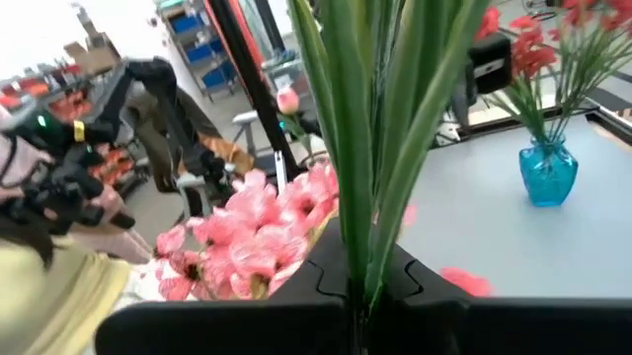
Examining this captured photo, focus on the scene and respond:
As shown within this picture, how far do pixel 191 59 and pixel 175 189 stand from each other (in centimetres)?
369.4

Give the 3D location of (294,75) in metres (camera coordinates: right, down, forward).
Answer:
(-0.114, -0.456, 1.399)

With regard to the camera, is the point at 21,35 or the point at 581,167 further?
the point at 21,35

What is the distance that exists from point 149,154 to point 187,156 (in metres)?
0.765

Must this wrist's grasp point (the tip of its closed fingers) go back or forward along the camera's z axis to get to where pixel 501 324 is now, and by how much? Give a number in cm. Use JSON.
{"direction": "back", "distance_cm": 7.5}

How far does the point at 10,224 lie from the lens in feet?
1.840

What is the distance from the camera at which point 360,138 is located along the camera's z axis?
72 millimetres

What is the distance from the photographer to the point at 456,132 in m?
0.850

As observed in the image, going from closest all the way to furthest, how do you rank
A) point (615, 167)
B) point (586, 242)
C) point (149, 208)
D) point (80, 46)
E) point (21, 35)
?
point (586, 242)
point (615, 167)
point (149, 208)
point (21, 35)
point (80, 46)

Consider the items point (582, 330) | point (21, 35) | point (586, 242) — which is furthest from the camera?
point (21, 35)

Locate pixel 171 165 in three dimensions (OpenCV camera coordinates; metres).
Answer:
(-0.716, -0.070, 1.529)

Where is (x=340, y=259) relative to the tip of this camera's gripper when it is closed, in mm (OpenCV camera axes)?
(-6, 0, -35)

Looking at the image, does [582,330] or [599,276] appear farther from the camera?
[599,276]

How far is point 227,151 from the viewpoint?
6.149 feet

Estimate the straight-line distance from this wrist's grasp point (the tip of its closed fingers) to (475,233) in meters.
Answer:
0.532

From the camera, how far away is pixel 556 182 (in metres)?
0.530

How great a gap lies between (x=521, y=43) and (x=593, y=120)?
0.444m

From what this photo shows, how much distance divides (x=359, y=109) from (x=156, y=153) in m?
1.634

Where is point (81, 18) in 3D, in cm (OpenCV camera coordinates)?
(-285.3, -192.6, 377.6)

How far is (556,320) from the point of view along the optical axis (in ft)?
0.113

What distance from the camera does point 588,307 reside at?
0.114ft

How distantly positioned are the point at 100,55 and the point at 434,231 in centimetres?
476.9

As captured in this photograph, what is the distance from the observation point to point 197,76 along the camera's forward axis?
476.2cm

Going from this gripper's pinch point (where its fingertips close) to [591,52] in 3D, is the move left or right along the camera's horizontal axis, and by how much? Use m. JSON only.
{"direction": "right", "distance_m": 0.352}

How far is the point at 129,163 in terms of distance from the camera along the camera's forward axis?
3.382m

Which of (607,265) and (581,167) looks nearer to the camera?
(607,265)

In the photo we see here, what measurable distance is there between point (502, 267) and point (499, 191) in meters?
0.194
